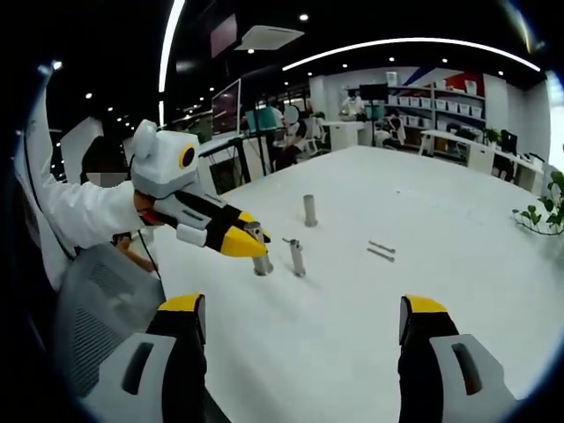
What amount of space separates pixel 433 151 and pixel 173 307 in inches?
207.54

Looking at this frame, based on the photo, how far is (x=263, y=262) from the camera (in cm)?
21.3

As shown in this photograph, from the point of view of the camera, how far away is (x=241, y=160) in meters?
0.918

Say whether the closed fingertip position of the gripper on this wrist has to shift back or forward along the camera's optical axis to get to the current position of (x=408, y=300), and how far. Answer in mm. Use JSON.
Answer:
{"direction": "back", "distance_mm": 41}

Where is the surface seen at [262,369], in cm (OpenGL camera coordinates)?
(-3.4, -16.8, -15.3)

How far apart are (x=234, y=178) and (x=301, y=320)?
7.062 ft

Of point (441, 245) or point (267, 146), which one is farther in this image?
point (267, 146)

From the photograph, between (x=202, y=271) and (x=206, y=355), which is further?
(x=202, y=271)

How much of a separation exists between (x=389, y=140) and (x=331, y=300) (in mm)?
4577

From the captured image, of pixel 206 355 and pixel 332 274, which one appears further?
pixel 332 274

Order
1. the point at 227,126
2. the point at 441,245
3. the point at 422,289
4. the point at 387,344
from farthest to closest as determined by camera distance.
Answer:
the point at 227,126 → the point at 441,245 → the point at 422,289 → the point at 387,344

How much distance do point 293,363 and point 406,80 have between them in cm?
594.1

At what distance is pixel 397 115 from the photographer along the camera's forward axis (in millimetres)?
3762

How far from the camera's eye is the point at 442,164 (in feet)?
2.233

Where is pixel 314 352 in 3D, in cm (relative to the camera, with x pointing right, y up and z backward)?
(2.3, -15.1, -16.8)

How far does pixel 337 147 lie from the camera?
11.156ft

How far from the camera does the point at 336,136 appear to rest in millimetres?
3303

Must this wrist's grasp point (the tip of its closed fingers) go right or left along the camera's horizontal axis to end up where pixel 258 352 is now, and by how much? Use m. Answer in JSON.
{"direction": "left", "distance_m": 0.044}

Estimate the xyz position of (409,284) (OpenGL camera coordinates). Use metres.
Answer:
(0.167, -0.098, -0.221)

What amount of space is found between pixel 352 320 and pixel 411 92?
562.2cm

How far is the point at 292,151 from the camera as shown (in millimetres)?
2475

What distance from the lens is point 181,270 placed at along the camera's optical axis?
1.012 feet

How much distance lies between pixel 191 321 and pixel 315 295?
0.642 feet

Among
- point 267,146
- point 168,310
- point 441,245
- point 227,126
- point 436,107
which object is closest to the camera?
point 168,310

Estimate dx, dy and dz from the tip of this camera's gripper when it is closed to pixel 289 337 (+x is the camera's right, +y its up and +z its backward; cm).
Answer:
(-0.9, -8.2, -6.2)

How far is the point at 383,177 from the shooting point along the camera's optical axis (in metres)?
0.580

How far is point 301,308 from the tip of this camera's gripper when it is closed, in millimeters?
114
